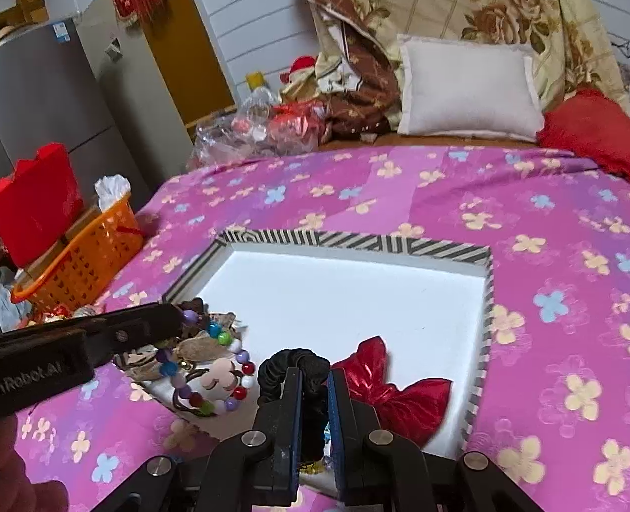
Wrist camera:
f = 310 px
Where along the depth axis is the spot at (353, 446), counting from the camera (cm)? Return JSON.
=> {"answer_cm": 7.0}
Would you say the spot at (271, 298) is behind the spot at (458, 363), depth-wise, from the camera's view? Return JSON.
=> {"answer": true}
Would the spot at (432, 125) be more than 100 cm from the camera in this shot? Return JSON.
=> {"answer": false}
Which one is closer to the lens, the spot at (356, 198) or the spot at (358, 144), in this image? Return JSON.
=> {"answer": "spot at (356, 198)"}
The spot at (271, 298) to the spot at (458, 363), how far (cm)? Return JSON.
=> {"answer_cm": 19.6}
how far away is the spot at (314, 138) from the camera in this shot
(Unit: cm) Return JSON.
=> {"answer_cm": 77.9}
